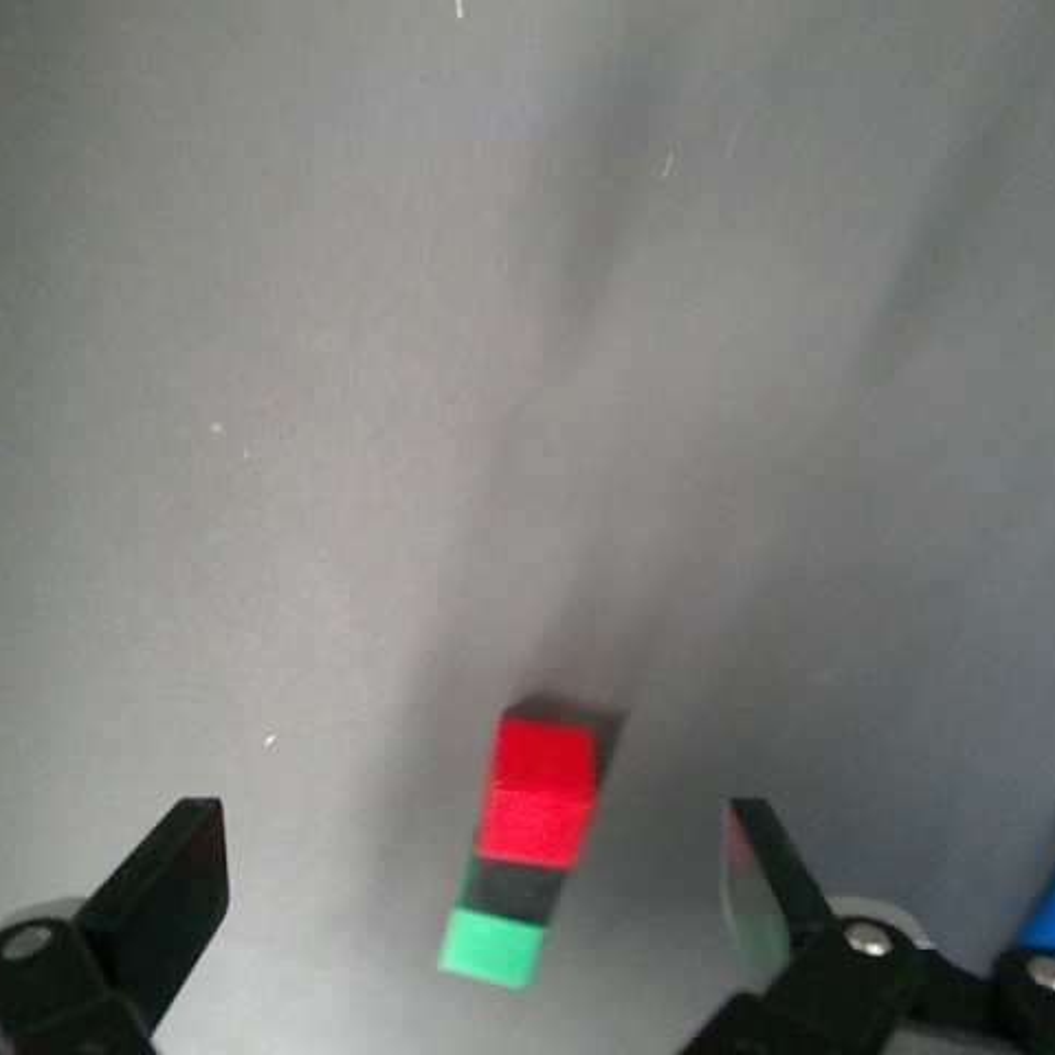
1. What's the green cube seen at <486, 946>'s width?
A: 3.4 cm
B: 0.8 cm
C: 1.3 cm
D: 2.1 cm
A: 3.4 cm
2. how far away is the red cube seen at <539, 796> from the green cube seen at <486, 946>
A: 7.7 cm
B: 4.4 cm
A: 7.7 cm
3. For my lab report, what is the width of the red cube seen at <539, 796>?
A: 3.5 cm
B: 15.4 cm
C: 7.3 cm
A: 3.5 cm
